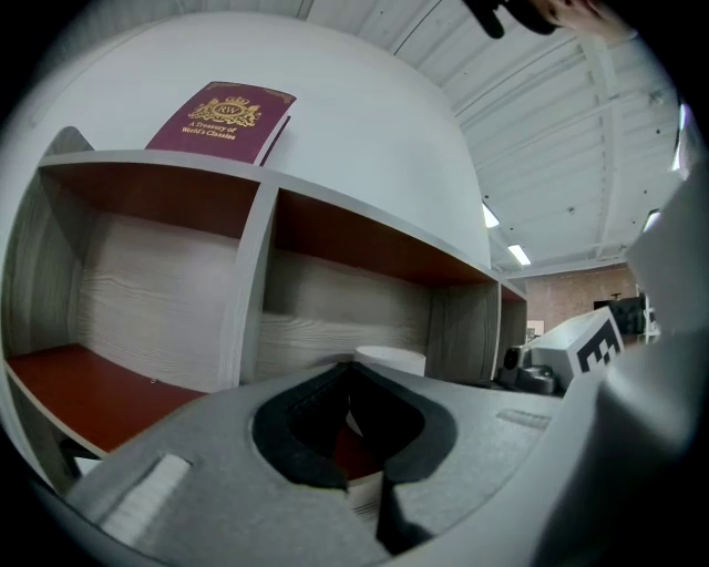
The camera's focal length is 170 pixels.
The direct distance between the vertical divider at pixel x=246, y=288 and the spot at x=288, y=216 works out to 71 millimetres.
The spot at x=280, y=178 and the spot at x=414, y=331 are 304 millimetres apart.
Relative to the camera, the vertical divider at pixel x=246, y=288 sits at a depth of 76 millimetres.
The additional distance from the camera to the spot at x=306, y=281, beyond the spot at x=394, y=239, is 77 millimetres.
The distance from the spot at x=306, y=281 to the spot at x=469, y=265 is 203 millimetres.
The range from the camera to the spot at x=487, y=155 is 1184 millimetres.
